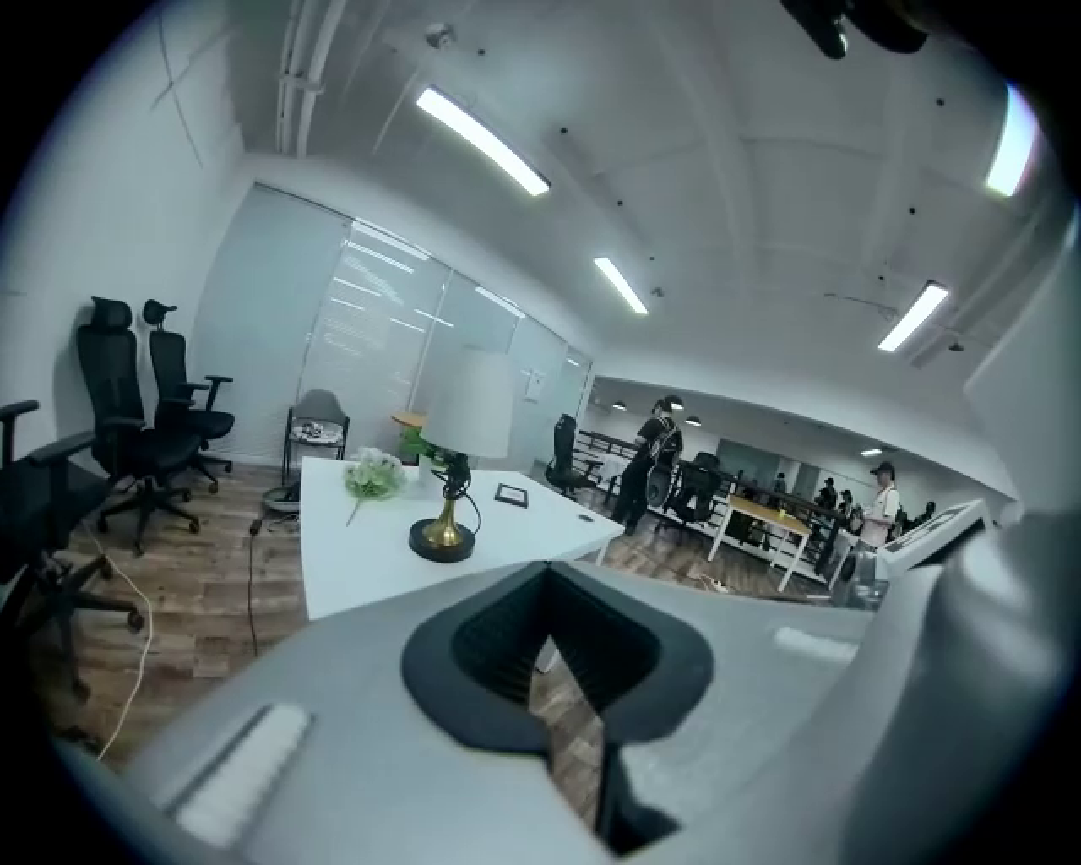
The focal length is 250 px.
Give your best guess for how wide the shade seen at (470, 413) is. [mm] roughly 126 mm
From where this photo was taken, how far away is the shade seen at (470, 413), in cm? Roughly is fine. Estimated at 38 cm.
